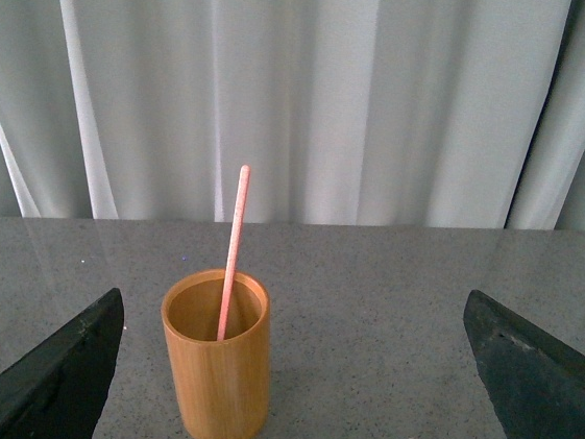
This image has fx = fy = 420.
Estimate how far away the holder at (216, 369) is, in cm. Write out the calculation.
Real span ≈ 7.5 cm
Edge pixels: (170, 358), (268, 358)
Apparent span = 268 − 170 = 98 px
Depth = focal length × real span ÷ apparent span = 420 × 7.5 ÷ 98 = 32.1 cm
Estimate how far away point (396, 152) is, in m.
0.59
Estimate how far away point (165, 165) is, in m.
0.65
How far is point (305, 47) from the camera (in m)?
0.53
